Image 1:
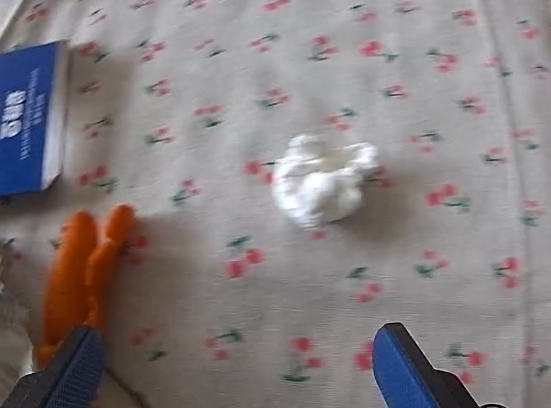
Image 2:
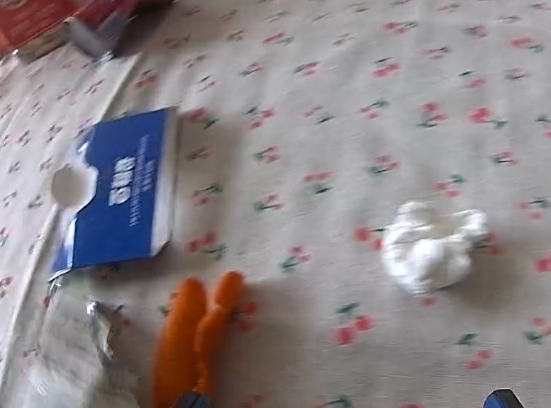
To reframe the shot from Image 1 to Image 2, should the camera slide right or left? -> left
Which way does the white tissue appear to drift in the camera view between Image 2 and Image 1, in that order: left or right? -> left
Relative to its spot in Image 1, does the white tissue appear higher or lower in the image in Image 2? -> lower
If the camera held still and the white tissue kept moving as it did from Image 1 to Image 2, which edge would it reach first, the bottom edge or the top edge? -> the bottom edge
